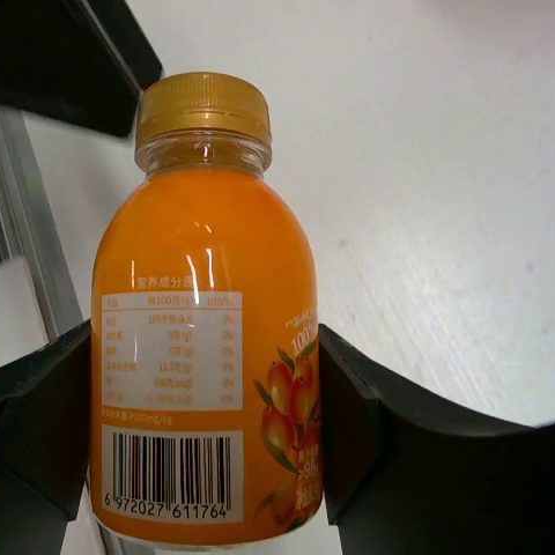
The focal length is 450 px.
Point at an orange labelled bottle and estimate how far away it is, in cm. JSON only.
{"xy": [207, 450], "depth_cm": 10.0}
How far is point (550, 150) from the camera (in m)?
0.32
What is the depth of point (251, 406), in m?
0.10
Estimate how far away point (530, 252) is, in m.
0.30
